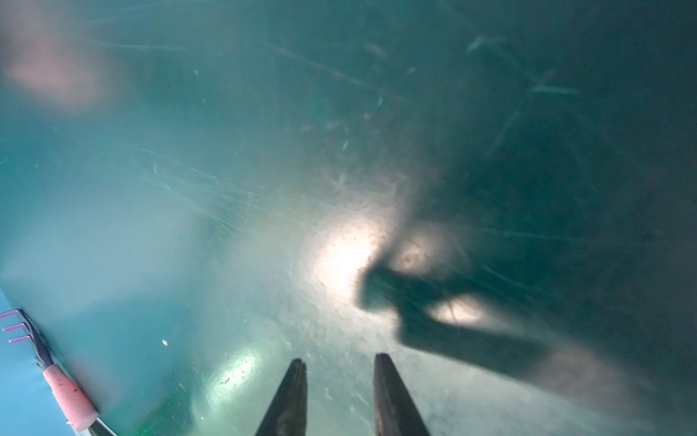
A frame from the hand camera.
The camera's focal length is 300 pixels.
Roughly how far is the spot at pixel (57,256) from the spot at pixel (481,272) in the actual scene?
32.2 cm
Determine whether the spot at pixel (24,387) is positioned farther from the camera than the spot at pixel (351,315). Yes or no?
yes
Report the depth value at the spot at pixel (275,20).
7.8 cm
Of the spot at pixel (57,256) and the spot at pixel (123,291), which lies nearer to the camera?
the spot at pixel (123,291)
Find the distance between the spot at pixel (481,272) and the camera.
8.0 cm
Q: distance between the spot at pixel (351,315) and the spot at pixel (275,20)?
8.9 cm
